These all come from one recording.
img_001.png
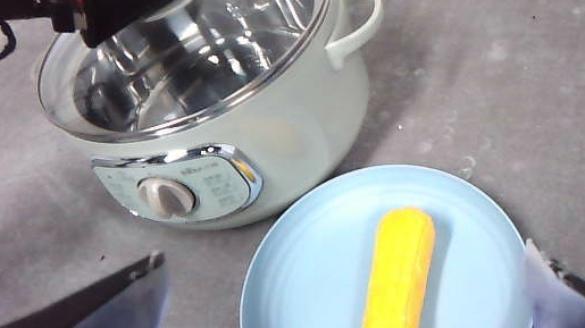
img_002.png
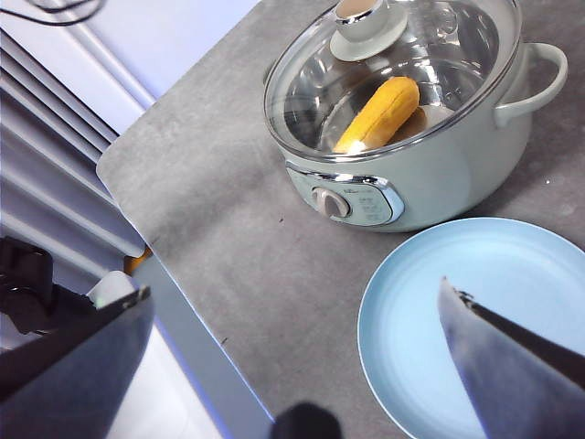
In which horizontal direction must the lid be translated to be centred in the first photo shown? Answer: right
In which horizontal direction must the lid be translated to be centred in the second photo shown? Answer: left
